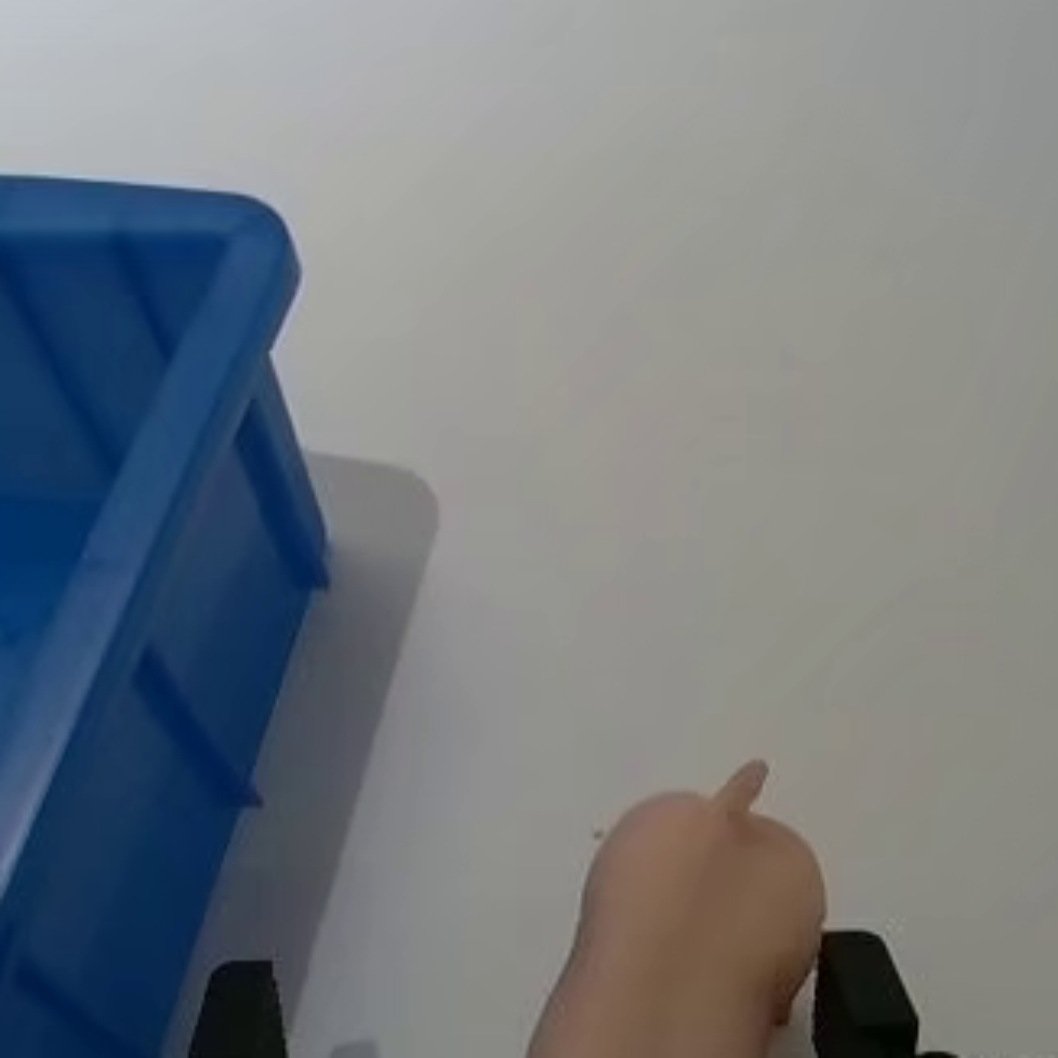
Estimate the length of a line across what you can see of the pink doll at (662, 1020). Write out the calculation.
Physical span ≈ 2.6 cm
Edges: (557, 986), (769, 1056)
Span in the image = √((769 − 557)² + (1056 − 986)²) = 223 px
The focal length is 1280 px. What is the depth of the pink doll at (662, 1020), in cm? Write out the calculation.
Depth = focal length × physical span / span in the image = 1280 × 2.6 / 223 = 14.9 cm
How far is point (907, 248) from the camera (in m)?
0.280
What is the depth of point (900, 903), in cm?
20.0
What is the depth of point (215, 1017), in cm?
15.9
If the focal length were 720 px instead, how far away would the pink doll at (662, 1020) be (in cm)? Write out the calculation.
Depth = focal length × physical span / span in the image = 720 × 2.6 / 223 = 8.4 cm
